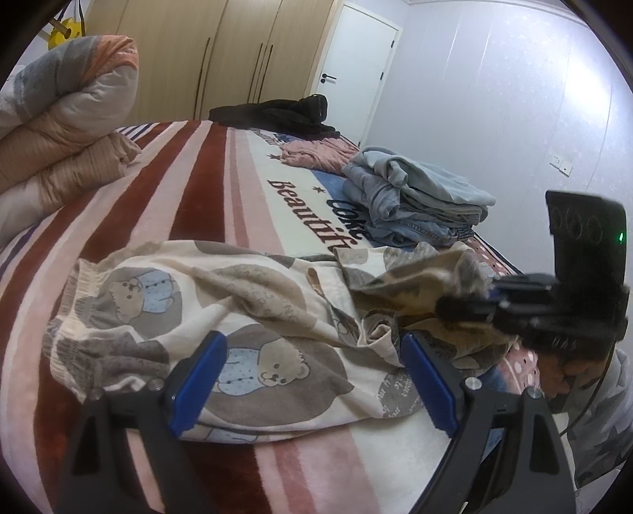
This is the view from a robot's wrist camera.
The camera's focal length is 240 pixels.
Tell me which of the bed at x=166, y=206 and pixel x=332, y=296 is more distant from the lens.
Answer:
the bed at x=166, y=206
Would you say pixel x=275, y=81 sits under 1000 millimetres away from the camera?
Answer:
nope
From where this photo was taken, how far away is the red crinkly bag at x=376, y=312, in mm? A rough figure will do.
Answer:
I can't find the red crinkly bag in this picture.
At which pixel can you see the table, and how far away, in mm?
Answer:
No table in view, so I can't say.
